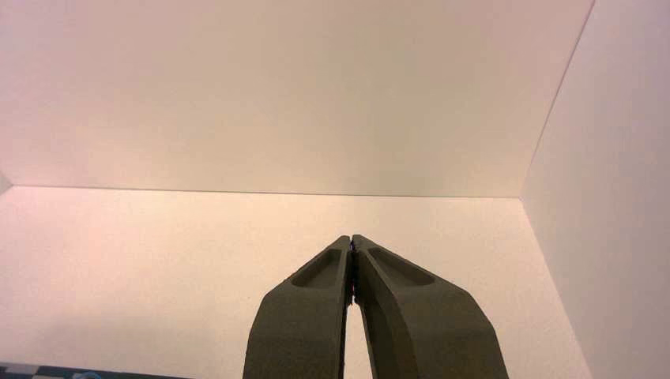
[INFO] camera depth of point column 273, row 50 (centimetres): 48.5
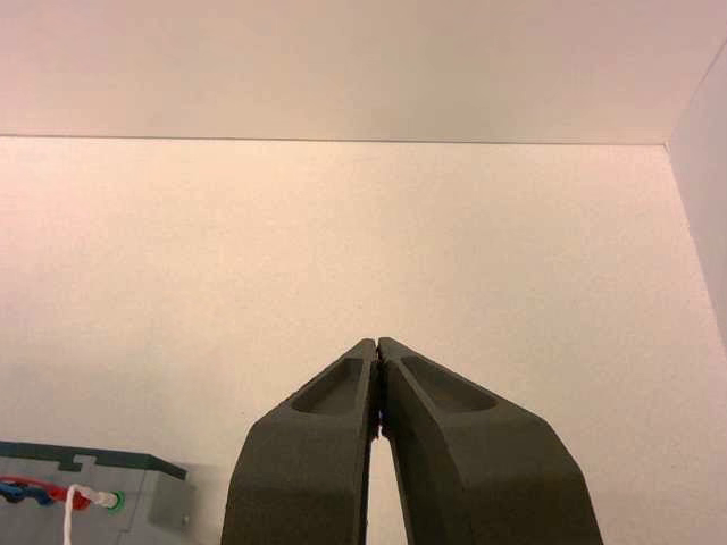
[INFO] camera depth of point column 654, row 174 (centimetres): 51.4
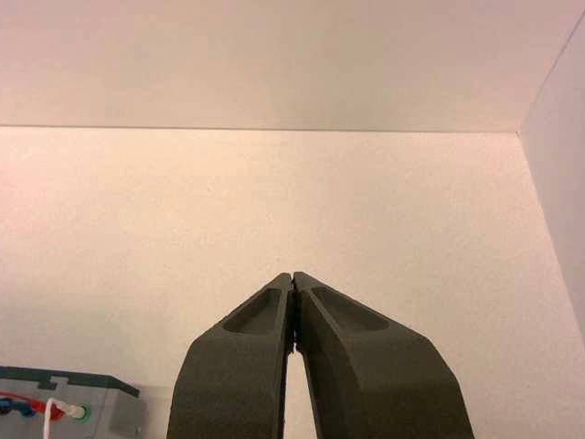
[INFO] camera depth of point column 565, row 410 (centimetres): 38.0
